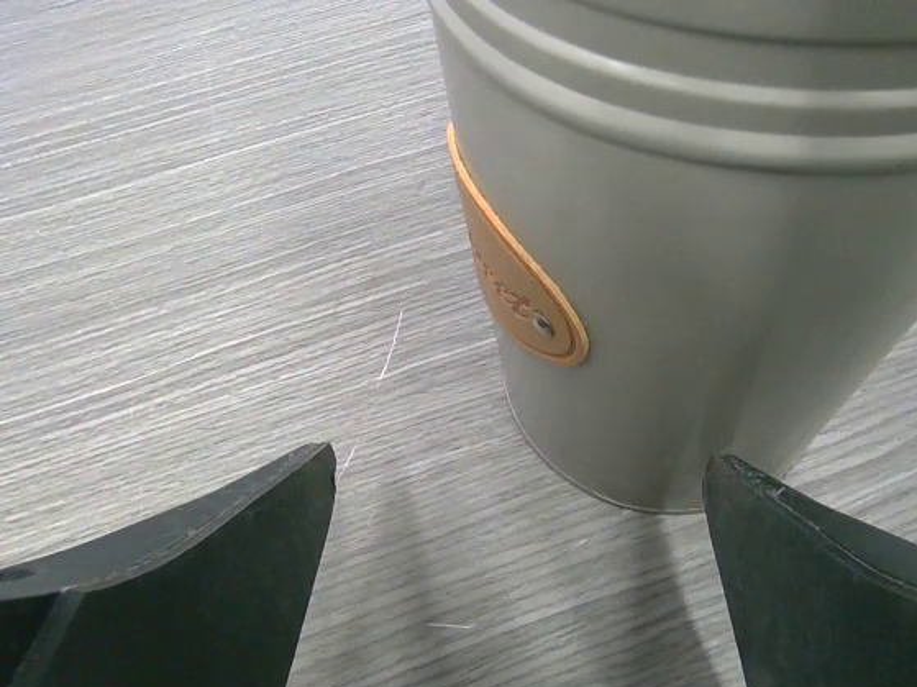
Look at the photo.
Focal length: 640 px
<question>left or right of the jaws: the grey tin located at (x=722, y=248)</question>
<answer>right</answer>
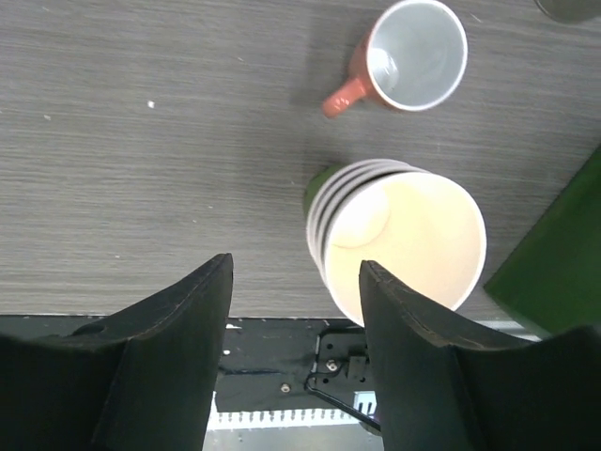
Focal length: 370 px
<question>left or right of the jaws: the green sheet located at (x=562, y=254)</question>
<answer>right</answer>
